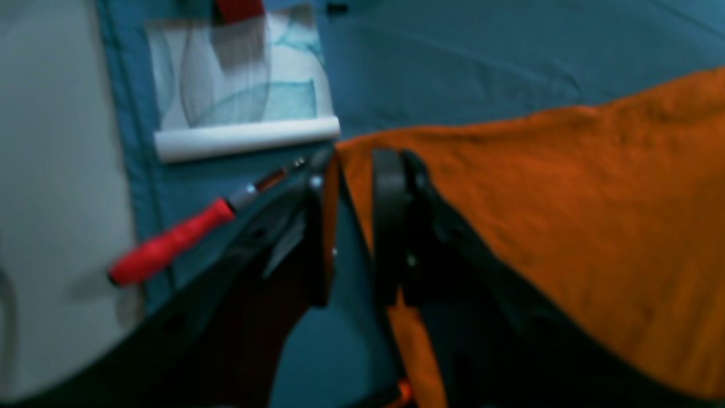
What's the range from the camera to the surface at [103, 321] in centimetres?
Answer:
22.5 centimetres.
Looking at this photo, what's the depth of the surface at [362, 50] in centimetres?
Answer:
27.2 centimetres.
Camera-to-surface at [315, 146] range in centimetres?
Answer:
25.6 centimetres.
